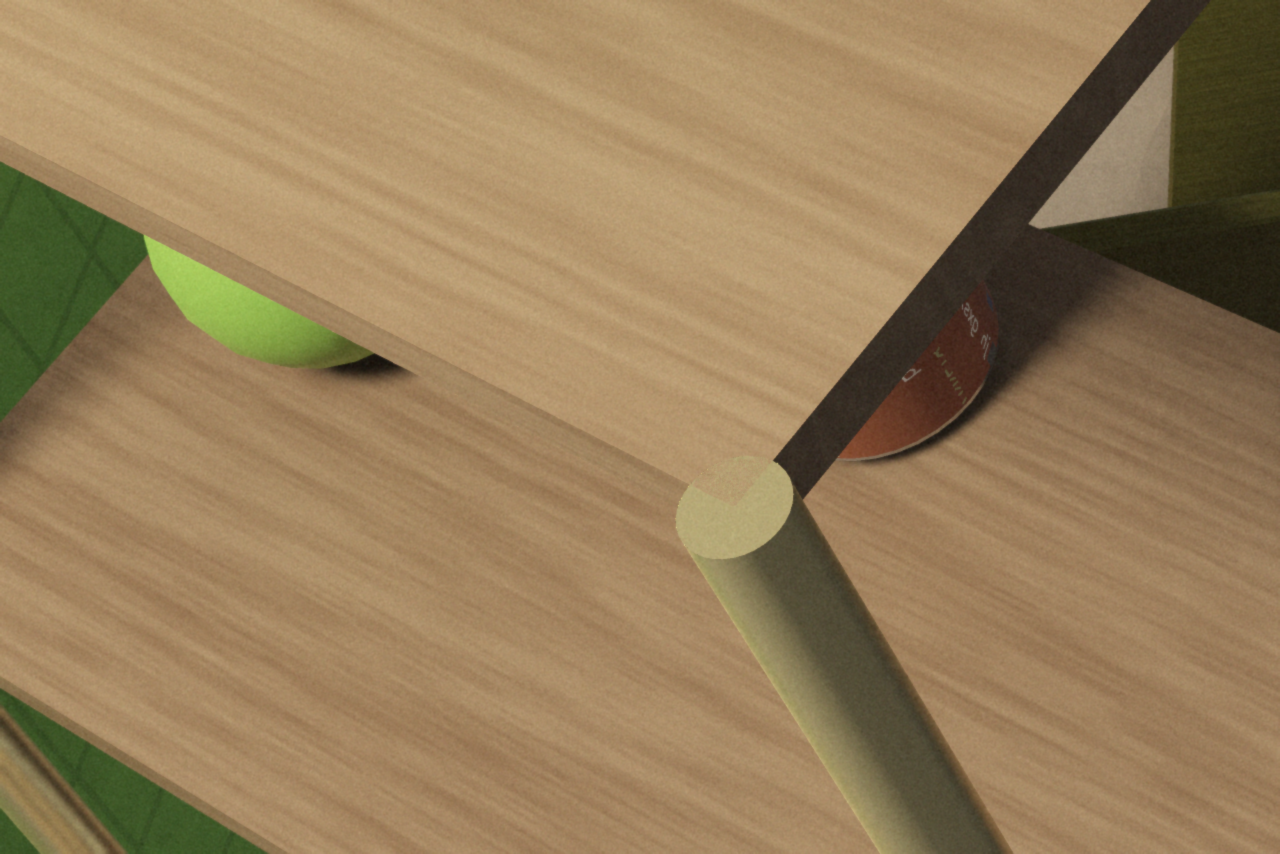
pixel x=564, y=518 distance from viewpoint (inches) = 41.3
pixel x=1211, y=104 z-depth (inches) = 57.5
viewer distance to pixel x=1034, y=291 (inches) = 40.9
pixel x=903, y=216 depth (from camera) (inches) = 25.6
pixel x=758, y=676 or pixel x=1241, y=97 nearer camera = pixel x=758, y=676
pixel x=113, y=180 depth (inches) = 28.0
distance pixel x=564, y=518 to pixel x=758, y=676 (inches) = 2.6
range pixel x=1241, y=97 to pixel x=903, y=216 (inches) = 32.3
